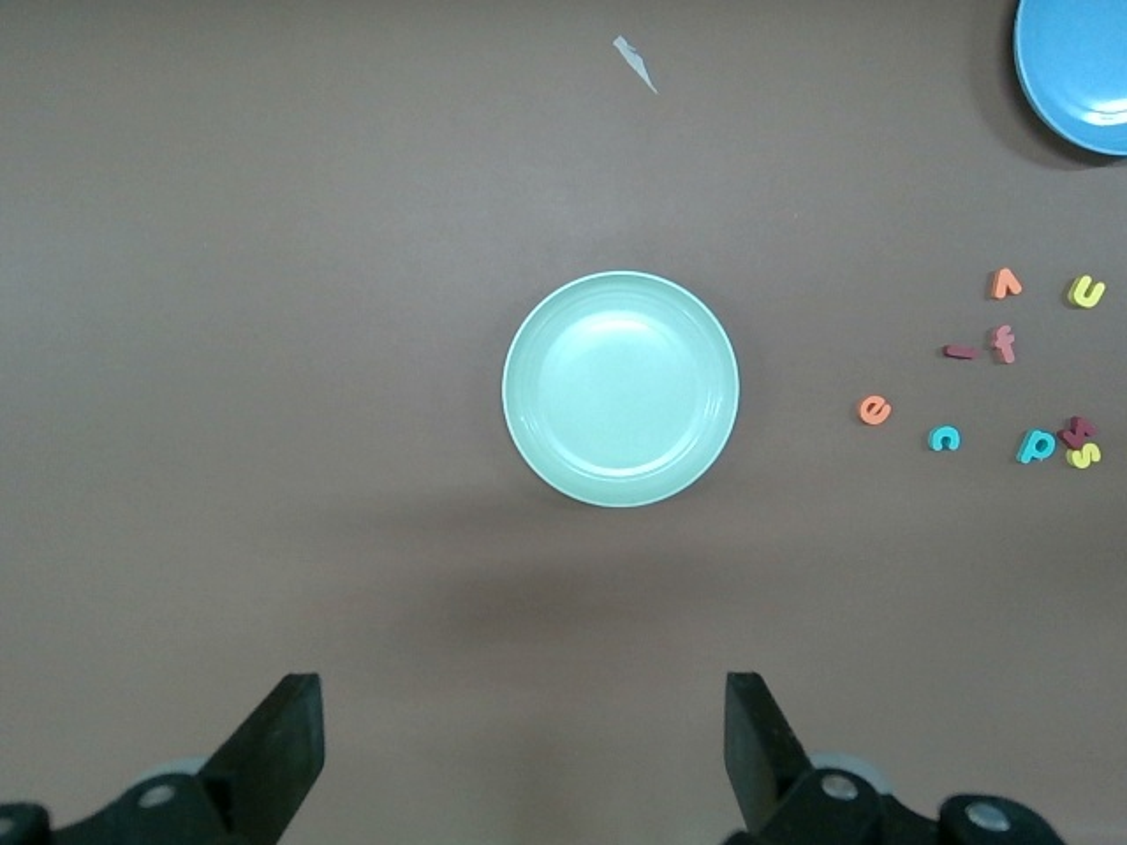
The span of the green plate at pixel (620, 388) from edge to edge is 196mm.
